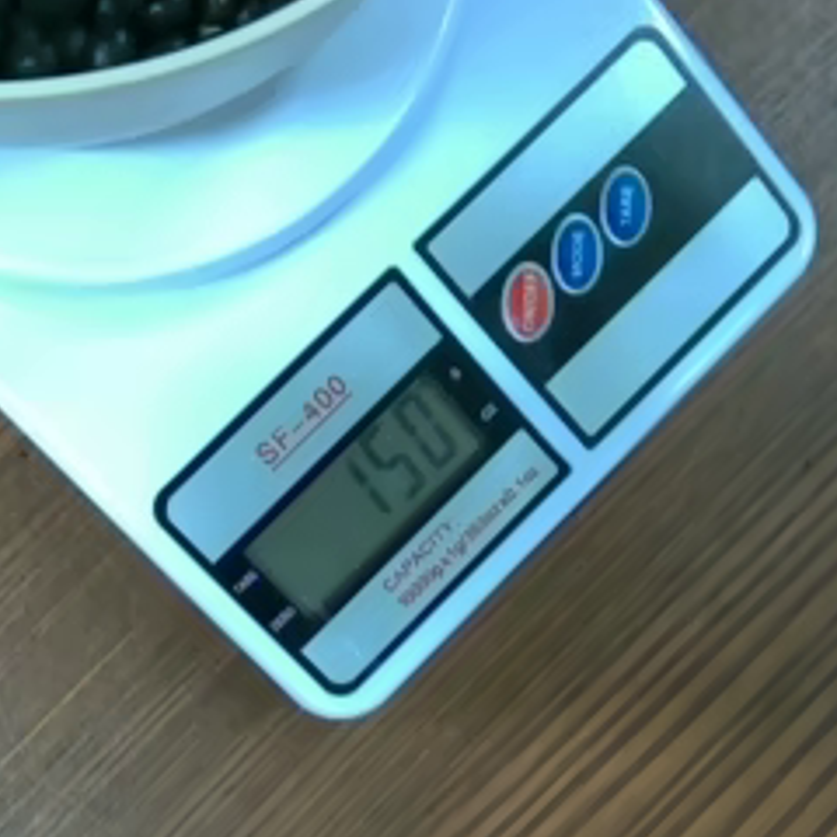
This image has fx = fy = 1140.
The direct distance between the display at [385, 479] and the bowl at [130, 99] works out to 4 inches.
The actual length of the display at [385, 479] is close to 2 inches.
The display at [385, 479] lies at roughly 9 inches from the camera.
